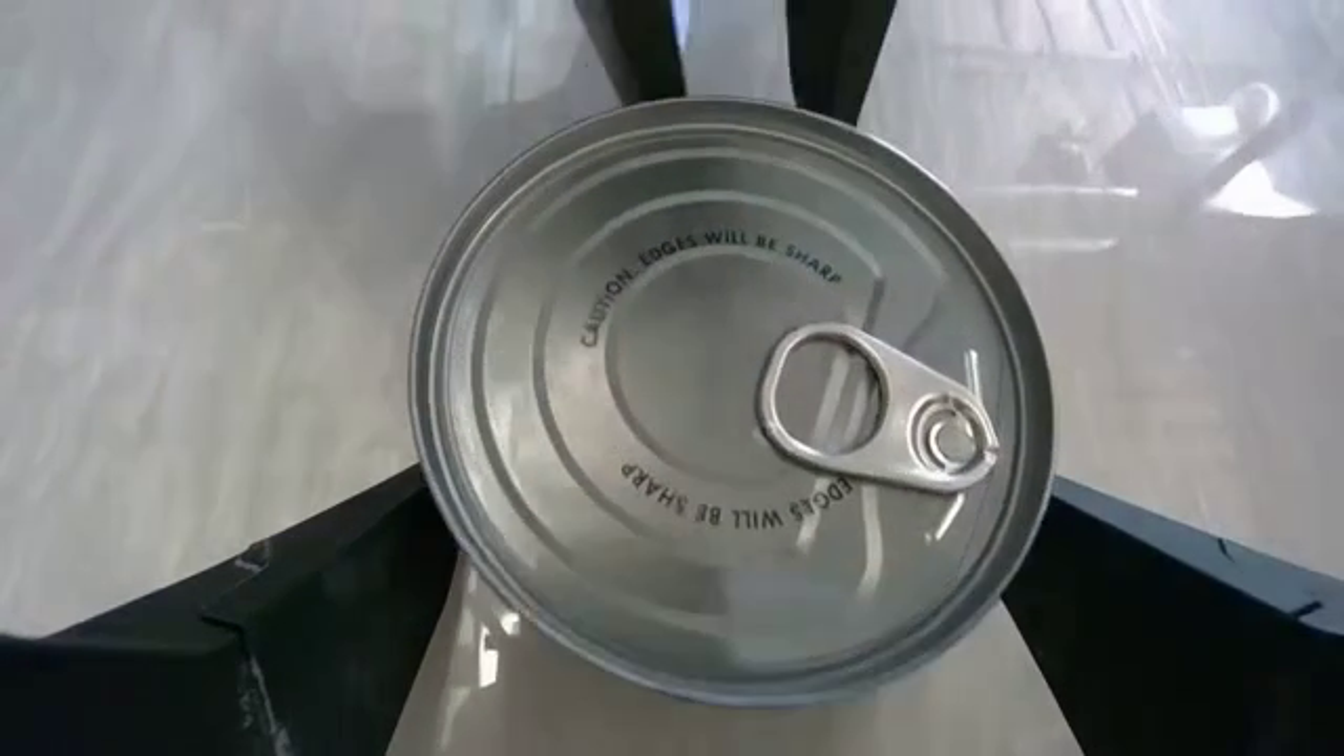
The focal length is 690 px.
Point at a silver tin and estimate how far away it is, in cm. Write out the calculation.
Location: (706, 223)
Opposite edges: (412, 402), (1051, 402)
Size in the image = 1051 − 412 = 639 px
Actual size ≈ 7.6 cm
Distance = focal length × actual size ÷ size in the image = 690 × 7.6 ÷ 639 = 8.2 cm
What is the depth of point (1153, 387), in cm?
13.4
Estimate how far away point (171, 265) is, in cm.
12.2
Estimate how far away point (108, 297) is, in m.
0.119
